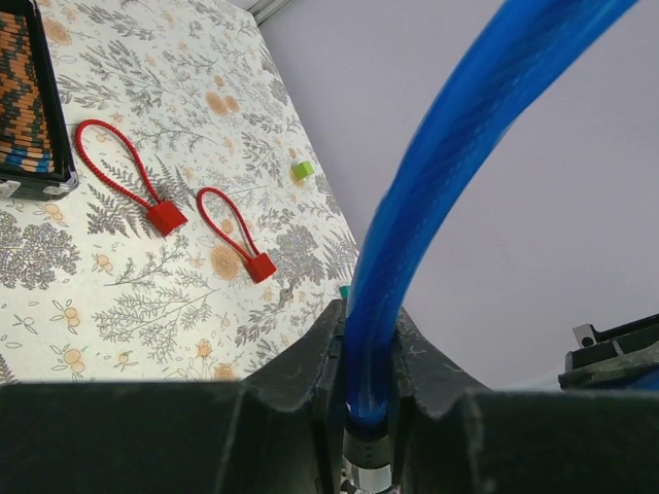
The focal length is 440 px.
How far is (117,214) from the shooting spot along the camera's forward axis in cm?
46.5

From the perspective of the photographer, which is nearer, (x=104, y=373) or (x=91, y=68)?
(x=104, y=373)

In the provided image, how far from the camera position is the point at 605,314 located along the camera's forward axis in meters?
0.732

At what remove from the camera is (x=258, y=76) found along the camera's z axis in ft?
2.722

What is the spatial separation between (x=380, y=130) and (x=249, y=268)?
427mm

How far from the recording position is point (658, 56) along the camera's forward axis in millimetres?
641

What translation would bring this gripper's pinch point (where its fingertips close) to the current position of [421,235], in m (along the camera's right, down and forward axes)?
(0.005, -0.023, -0.068)

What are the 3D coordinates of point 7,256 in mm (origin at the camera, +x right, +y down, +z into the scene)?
(-250, 8, 368)

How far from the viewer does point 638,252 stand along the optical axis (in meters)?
0.695

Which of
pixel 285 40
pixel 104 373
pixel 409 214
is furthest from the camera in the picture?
pixel 285 40

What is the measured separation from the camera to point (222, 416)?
37 millimetres

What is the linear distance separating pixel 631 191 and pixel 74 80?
2.611 ft

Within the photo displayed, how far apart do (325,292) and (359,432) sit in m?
0.611

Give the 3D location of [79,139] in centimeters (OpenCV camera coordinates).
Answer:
(-24.3, -10.5, 45.6)

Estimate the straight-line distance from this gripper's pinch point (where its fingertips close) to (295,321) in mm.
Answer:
490

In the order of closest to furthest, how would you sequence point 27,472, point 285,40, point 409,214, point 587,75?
point 27,472 → point 409,214 → point 587,75 → point 285,40

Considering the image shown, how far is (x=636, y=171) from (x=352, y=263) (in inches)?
20.12

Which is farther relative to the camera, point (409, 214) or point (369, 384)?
point (369, 384)

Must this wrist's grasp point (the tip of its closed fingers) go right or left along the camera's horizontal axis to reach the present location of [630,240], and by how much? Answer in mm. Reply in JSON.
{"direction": "right", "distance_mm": 496}

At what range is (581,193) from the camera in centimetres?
72.1

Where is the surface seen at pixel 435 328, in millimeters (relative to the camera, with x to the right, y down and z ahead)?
(215, 166, 879)

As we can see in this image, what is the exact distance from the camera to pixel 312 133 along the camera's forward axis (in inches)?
36.51

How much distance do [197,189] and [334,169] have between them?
39.5 cm

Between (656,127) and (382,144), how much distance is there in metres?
0.466

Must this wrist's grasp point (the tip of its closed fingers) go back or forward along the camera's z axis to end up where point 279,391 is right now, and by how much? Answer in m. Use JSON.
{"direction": "back", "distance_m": 0.075}

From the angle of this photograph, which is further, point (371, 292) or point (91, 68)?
point (91, 68)

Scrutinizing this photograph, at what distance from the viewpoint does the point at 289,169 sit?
78.9cm
